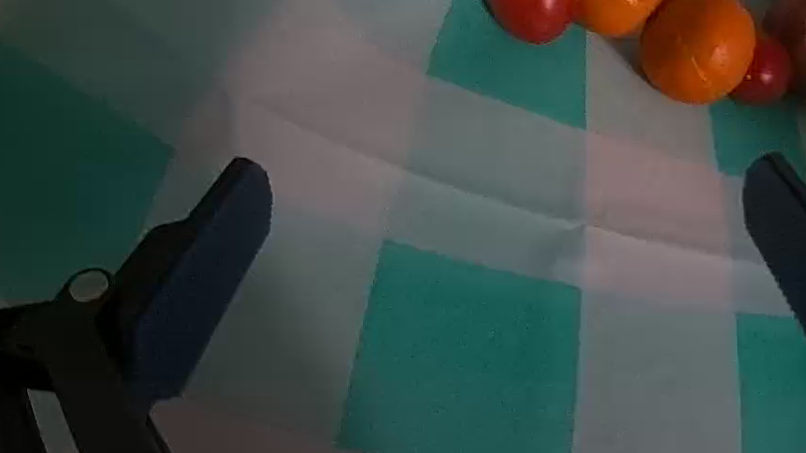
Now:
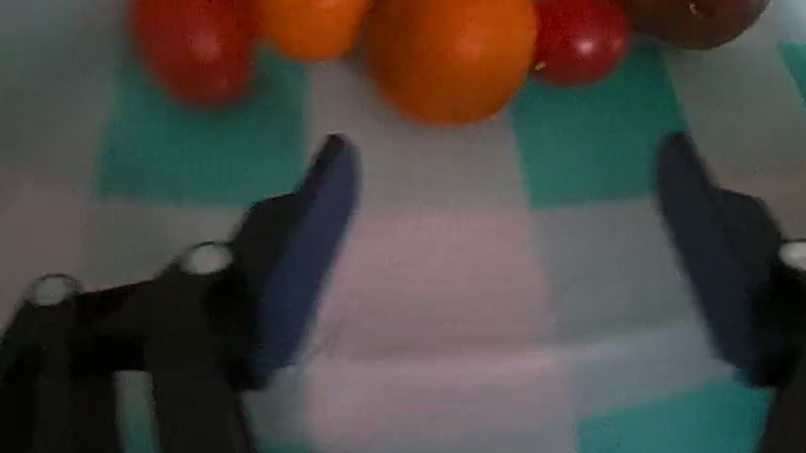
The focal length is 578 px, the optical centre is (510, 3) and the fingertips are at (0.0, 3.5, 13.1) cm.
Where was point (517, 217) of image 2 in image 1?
[712, 173]
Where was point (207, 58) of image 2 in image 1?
[553, 5]
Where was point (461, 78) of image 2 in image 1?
[710, 73]
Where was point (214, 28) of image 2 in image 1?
out of view
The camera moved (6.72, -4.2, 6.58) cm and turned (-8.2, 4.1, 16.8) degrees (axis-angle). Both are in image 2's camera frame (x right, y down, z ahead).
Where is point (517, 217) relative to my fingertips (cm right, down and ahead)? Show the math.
In image 1: (712, 173)
Lens distortion: large, but it mostly cancels out here
With the camera's turn undone = (712, 173) rotated by (8.2, -4.1, -16.8) degrees = (690, 28)
Disparity in y = 28 - 217 = -189 px
Pixels from centre = 28 - 3 = 25 px
Depth = (focal length * move down - pixels from centre * move ahead) / disparity = (578 * (-4.2) - 25 * 6.58) / (-189) = (-2427.6 - 164.5) / (-189) = -2592.1 / (-189) = 13.7 cm
Right of the camera ≈ 0.2 cm
Down from the camera ≈ 5.3 cm
Offset = (right, down, depth) - fingertips = (0.2, 5.3, 13.7) - (0.0, 3.5, 13.1) = (0.2, 1.8, 0.6) cm
Between the fingers? no
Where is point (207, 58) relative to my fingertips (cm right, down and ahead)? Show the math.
In image 1: (553, 5)
Lens distortion: too large to triangulate
Depth ≈ 12.2 cm
Right of the camera ≈ -7.1 cm
Down from the camera ≈ 1.3 cm
Offset = (right, down, depth) - fingertips = (-7.1, 1.3, 12.2) - (0.0, 3.5, 13.1) = (-7.1, -2.2, -0.9) cm
Between the fingers? no
